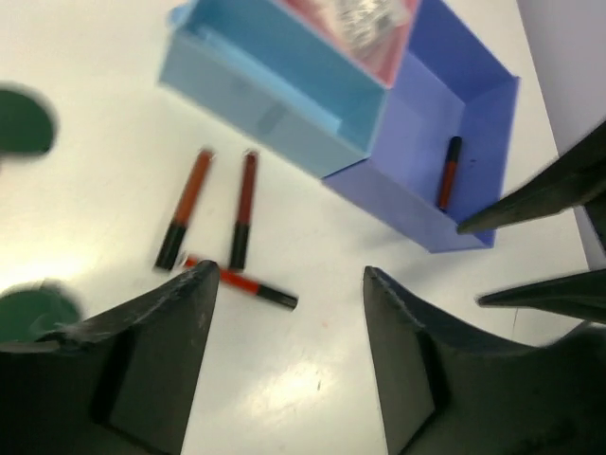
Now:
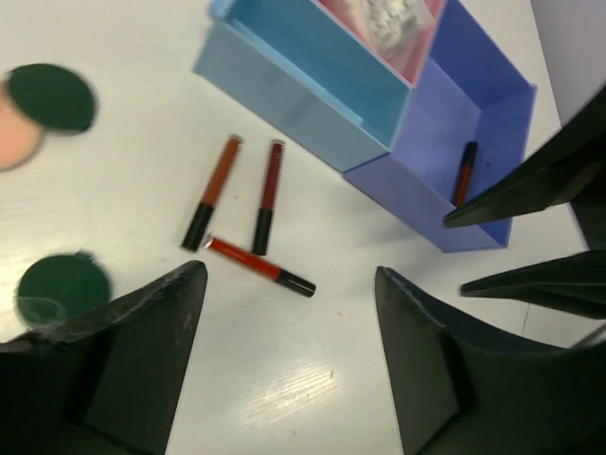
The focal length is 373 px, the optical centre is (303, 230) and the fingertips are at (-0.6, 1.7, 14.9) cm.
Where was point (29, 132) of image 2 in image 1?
out of view
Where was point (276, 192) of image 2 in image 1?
[252, 205]
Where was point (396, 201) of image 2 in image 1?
[378, 205]
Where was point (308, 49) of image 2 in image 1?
[278, 53]
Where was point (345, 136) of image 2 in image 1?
[320, 144]
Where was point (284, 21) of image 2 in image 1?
[251, 25]
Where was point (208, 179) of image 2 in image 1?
[180, 197]
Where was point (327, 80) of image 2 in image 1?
[301, 83]
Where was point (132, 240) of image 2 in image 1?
[102, 264]
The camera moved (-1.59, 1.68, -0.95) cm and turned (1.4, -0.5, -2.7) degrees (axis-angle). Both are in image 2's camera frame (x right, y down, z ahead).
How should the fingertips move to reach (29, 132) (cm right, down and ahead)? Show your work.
In image 1: out of view, so can't triangulate
Estimated depth: about 23.8 cm
Right of the camera: about -17.7 cm
Down from the camera: about -6.4 cm
From the fingertips = (right, down, depth) - fingertips = (-17.7, -6.4, 23.8) - (-0.6, 1.7, 14.9) = (-17.1, -8.1, 8.9) cm
Is that point where the fingertips would close? no
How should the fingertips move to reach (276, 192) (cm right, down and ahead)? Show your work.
In image 1: (252, 205)
Lens distortion: small
With the camera's turn undone = (252, 205) rotated by (-1.4, 0.5, 2.7) degrees = (256, 212)
Shift in x = 256 - 276 = -20 px
Pixels from centre = 256 - 303 = -47 px
Depth = (focal length * move right - pixels from centre * move ahead) / shift = (373 * (-1.59) - (-47) * (-0.95)) / (-20) = (-593.07 - 44.65) / (-20) = -637.72 / (-20) = 31.9 cm
Right of the camera = (x - centre x) * depth / focal length = (276 - 303) * 31.9 / 373 = -2.3 cm
Down from the camera = (y - centre y) * depth / focal length = (192 - 230) * 31.9 / 373 = -3.2 cm
From the fingertips = (right, down, depth) - fingertips = (-2.3, -3.2, 31.9) - (-0.6, 1.7, 14.9) = (-1.7, -4.9, 17.0) cm
Is that point where the fingertips would close? no
